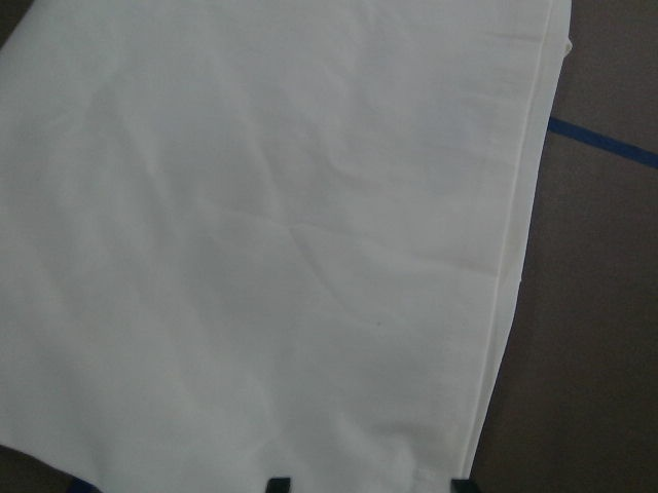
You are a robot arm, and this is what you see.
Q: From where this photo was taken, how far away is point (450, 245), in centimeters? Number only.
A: 25.6
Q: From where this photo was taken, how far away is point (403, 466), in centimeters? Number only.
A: 21.8
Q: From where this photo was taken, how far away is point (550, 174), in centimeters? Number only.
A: 27.7
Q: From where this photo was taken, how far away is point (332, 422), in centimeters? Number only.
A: 22.5
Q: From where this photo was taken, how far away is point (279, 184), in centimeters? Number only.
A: 26.8
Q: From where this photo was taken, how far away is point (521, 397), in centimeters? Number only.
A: 23.3
